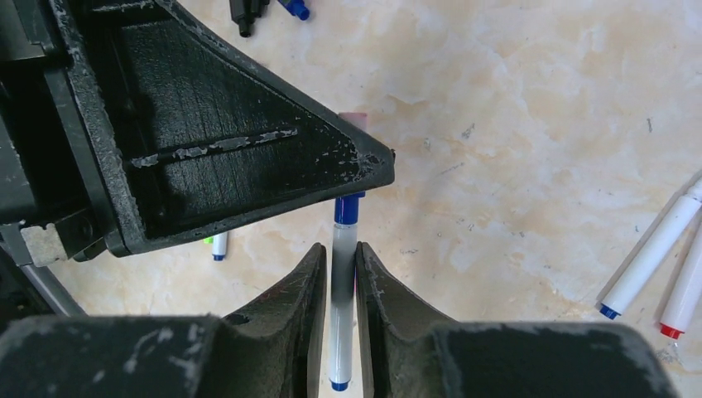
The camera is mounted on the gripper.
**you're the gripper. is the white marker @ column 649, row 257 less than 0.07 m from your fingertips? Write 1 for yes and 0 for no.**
0

